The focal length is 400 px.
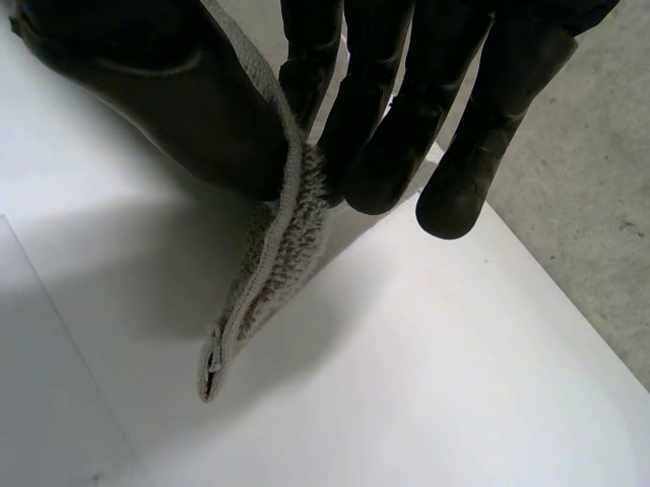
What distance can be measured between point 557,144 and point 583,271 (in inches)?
6.54

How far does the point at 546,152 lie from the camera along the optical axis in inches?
19.97

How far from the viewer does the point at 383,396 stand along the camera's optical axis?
0.903 ft

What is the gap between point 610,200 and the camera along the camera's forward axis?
1.577ft

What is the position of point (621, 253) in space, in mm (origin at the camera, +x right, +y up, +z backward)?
(367, -16, -486)

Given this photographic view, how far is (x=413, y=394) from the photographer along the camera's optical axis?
29.1cm

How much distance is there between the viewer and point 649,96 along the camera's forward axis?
444 millimetres

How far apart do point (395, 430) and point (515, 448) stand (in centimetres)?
12.3

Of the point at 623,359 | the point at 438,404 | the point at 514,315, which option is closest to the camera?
the point at 438,404

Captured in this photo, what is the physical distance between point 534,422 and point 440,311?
12.4cm

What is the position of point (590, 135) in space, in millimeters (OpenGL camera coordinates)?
(325, 127, -479)

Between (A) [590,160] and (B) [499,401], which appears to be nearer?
(B) [499,401]

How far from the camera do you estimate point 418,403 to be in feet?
0.948

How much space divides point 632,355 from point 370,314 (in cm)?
41.1

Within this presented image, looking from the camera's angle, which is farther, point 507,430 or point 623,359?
point 623,359

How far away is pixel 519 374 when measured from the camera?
36.9cm

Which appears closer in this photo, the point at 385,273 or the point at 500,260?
the point at 385,273

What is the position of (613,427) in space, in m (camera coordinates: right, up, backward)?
(0.301, -0.193, -0.408)

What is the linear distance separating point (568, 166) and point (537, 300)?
0.575 ft

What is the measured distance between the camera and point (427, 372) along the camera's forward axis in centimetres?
31.0

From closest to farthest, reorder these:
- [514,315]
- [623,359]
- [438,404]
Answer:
[438,404]
[514,315]
[623,359]

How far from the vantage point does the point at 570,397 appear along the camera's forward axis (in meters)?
0.394

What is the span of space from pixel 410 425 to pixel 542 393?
7.00 inches
